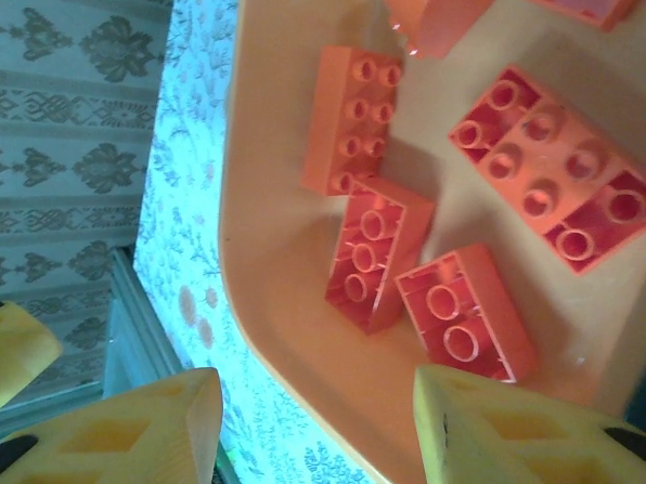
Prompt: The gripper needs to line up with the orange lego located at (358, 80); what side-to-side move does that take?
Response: 0.7 in to the right

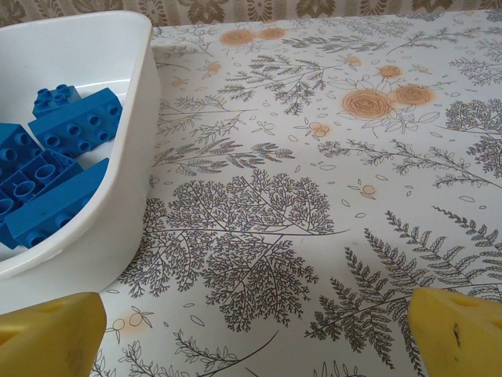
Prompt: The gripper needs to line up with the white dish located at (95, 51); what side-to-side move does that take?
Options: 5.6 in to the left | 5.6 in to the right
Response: 5.6 in to the left

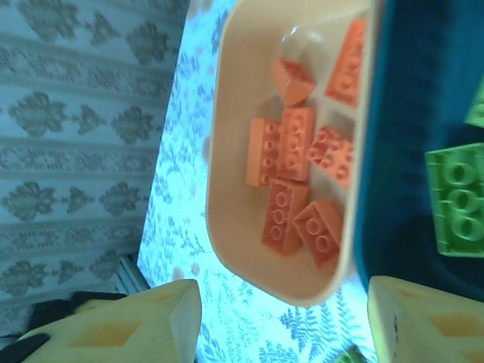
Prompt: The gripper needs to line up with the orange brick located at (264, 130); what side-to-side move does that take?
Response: 0.5 in to the left

